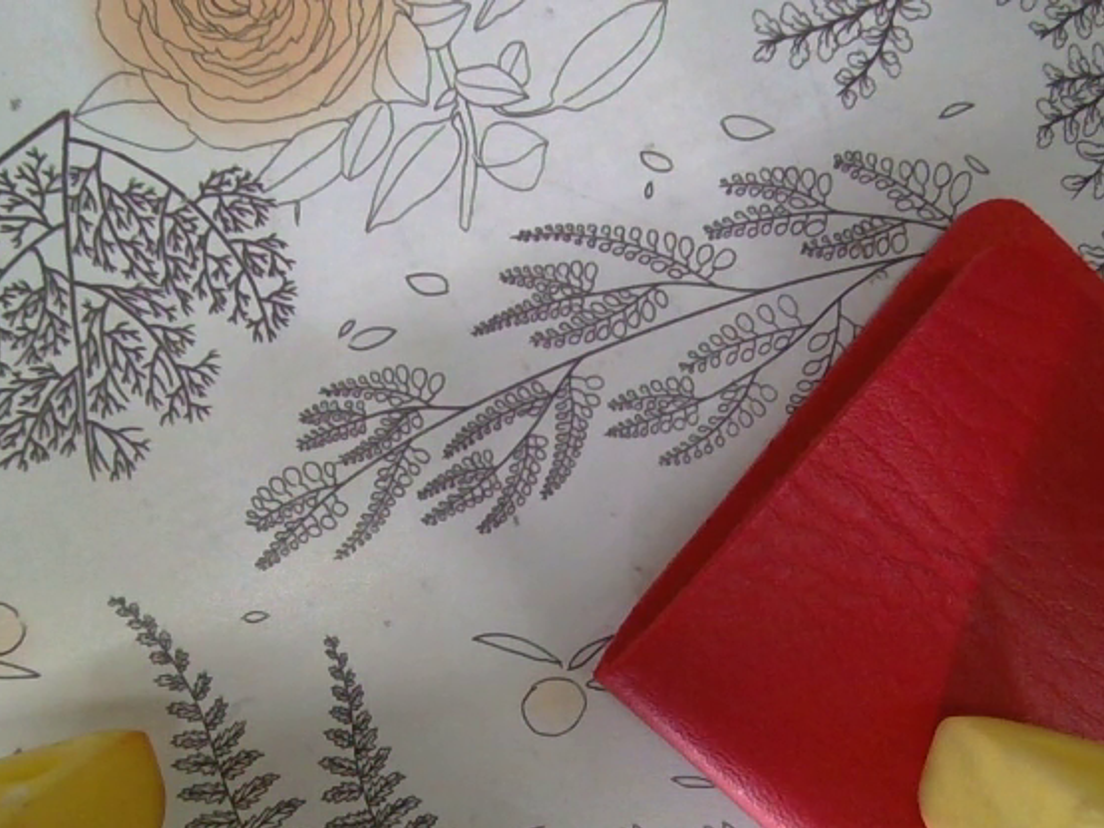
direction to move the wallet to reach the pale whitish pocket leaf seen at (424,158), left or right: left
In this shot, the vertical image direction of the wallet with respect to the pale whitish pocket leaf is down.
